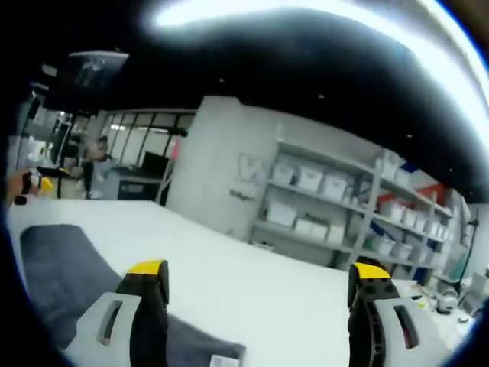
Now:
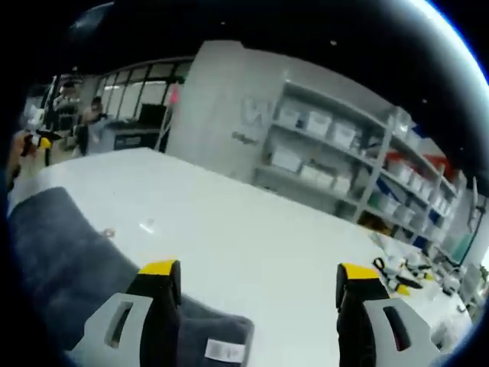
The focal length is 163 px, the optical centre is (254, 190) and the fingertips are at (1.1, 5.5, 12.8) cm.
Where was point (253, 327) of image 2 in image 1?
[245, 350]
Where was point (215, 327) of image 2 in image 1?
[214, 349]
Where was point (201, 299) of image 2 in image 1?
[204, 328]
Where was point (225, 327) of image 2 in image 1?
[222, 348]
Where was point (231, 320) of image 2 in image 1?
[228, 345]
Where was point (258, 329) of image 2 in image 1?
[251, 353]
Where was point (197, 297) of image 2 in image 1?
[201, 328]
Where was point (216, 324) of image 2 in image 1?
[215, 347]
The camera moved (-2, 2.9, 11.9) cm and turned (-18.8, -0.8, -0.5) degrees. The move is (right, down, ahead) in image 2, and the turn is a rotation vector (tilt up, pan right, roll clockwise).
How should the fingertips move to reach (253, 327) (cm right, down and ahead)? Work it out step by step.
Match in image 1: (245, 350)
Lens distortion: too large to triangulate
Depth by eye ~ 18.6 cm
Right of the camera ~ -0.2 cm
Down from the camera ~ 21.2 cm
Offset = (right, down, depth) - fingertips = (-0.2, 21.2, 18.6) - (1.1, 5.5, 12.8) = (-1.3, 15.7, 5.8) cm
Would the fingertips close on that exact spot? no
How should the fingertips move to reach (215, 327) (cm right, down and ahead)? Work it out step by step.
Match in image 1: (214, 349)
Lens distortion: too large to triangulate
Depth by eye ~ 17.2 cm
Right of the camera ~ -6.0 cm
Down from the camera ~ 20.5 cm
Offset = (right, down, depth) - fingertips = (-6.0, 20.5, 17.2) - (1.1, 5.5, 12.8) = (-7.1, 15.0, 4.4) cm
Would the fingertips close on that exact spot? no
